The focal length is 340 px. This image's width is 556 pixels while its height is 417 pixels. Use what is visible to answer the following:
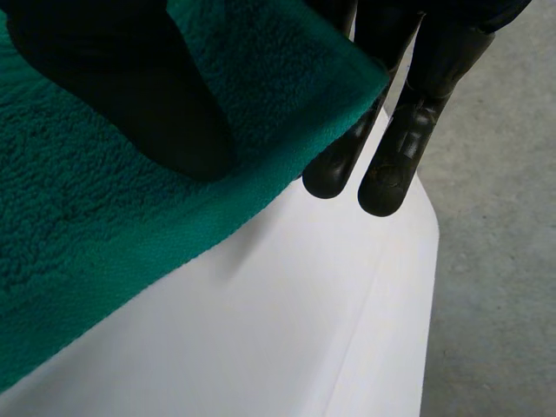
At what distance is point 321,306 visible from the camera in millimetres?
252

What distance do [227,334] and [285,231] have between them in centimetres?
9.0

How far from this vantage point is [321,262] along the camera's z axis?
10.70 inches

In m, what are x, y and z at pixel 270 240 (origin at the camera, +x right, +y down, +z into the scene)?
(-0.003, 0.024, 0.237)

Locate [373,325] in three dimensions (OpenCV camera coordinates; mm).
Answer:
(86, 105, 299)

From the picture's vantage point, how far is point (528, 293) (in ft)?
1.938

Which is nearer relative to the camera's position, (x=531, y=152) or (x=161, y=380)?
(x=161, y=380)

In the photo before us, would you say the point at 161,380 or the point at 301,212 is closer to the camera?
the point at 161,380

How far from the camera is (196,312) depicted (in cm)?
17.7

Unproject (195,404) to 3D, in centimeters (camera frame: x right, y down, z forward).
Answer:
(-3.8, 9.5, 16.2)

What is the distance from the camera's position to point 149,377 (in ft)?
0.494

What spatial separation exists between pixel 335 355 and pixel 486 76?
17.72 inches

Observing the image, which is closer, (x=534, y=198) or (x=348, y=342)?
(x=348, y=342)

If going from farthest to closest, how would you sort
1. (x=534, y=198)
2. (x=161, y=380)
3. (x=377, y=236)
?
(x=534, y=198)
(x=377, y=236)
(x=161, y=380)

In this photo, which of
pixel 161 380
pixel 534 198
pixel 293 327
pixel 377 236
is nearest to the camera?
pixel 161 380

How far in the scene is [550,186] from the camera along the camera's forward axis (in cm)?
50.4

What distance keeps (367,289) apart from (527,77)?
15.22 inches

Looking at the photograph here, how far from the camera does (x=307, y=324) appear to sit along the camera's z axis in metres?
0.234

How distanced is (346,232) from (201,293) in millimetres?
173

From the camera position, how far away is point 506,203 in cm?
54.1

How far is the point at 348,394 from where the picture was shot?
0.240m

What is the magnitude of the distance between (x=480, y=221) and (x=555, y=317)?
0.723 ft

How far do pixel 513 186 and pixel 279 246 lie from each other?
46.7 cm
